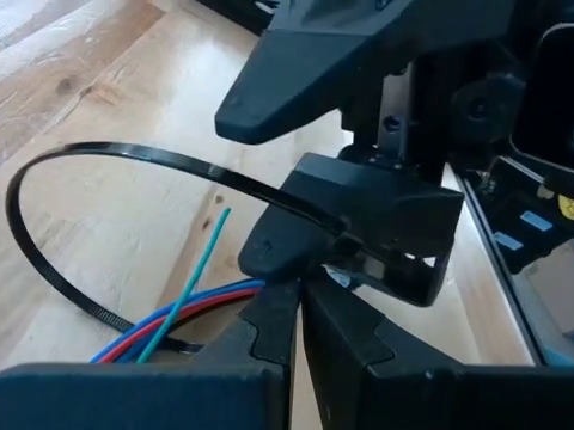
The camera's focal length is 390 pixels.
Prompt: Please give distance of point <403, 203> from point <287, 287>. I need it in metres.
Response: About 0.052 metres apart.

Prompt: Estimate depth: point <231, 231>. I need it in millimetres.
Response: It's roughly 195 millimetres from the lens.

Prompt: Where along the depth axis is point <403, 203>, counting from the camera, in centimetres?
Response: About 12.2 centimetres from the camera.

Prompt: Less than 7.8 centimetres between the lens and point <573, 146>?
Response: no

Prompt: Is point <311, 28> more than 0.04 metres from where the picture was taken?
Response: yes

